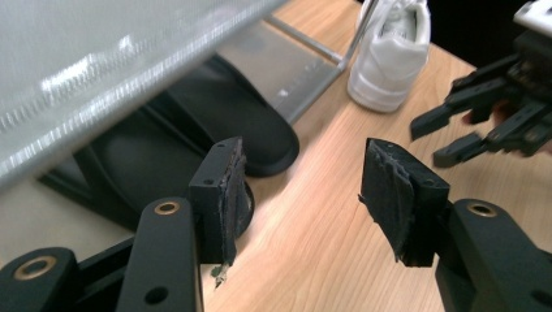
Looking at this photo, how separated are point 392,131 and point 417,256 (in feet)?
1.099

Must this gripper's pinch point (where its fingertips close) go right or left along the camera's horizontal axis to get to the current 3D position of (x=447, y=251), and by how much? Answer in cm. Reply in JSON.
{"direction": "right", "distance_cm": 3.3}

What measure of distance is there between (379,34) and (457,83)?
0.126 m

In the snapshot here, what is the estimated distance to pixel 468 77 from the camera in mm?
269

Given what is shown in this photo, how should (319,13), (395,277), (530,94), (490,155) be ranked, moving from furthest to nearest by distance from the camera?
(319,13)
(490,155)
(395,277)
(530,94)

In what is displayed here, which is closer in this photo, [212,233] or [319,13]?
[212,233]

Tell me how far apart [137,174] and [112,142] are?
0.145 ft

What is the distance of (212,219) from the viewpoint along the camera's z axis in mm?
77

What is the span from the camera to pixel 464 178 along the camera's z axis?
36.4cm

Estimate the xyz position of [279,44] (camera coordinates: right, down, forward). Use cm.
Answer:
(0.5, -17.3, 43.7)

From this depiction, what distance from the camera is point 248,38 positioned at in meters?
0.434

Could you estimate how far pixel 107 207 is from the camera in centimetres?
24.5

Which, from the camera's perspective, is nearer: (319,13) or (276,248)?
(276,248)

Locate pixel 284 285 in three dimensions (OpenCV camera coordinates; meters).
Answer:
(0.008, 0.122, 0.266)

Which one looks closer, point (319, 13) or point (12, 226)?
point (12, 226)

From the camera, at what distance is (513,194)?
1.190 feet

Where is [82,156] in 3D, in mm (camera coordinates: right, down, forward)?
(-173, 0, 250)

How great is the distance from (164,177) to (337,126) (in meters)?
0.224

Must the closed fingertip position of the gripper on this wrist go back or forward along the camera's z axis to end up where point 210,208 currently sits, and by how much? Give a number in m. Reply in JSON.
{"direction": "back", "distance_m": 0.035}

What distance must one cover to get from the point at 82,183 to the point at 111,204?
3.6 centimetres

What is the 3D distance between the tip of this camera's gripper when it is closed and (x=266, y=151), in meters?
0.182

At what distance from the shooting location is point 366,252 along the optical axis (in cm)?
29.4

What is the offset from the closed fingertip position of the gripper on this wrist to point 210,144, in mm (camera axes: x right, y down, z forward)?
(-77, -13, 175)

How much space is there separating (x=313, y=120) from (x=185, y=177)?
0.185 m

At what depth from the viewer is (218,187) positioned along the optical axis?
0.247ft

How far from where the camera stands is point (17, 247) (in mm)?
244

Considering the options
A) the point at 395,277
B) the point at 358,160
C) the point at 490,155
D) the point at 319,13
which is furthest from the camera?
the point at 319,13
